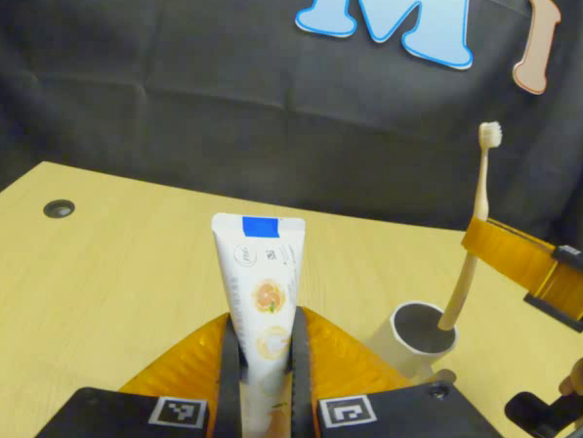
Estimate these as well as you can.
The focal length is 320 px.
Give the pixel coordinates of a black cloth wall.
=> <225, 76>
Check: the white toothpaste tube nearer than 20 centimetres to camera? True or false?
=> true
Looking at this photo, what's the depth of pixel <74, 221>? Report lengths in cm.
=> 46.1 centimetres
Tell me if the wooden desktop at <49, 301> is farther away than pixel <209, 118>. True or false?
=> false
